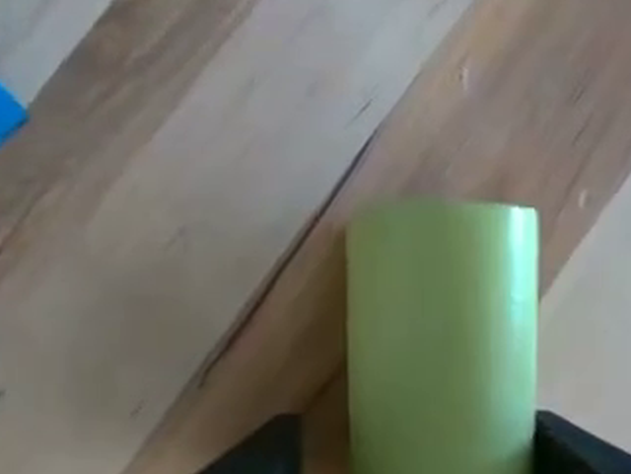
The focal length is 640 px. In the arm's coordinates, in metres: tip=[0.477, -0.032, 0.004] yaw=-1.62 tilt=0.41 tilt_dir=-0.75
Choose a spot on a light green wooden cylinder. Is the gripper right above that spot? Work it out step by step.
Light green wooden cylinder: at (438, 407)
Spot straight below the gripper: (422, 437)
Offset right in the image: about -0.003 m
Offset up in the image: about 0.008 m
Image right, in the arm's axes = (cos(yaw), sin(yaw)) = (cos(-1.62), sin(-1.62)) = (-0.049, -0.999)
Image up, in the arm's axes = (-sin(yaw), cos(yaw)) = (0.999, -0.049)
Move = offset right * image right + offset up * image up = -0.003 * (-0.049, -0.999) + 0.008 * (0.999, -0.049) = (0.008, 0.003) m
New position = tip + move = (0.477, -0.032) + (0.008, 0.003) = (0.485, -0.029) m
Distance to move = sqrt(0.008^2 + 0.003^2) = 0.009 m
Lined up (within 0.02 m)? 0.009 < 0.02, so yes
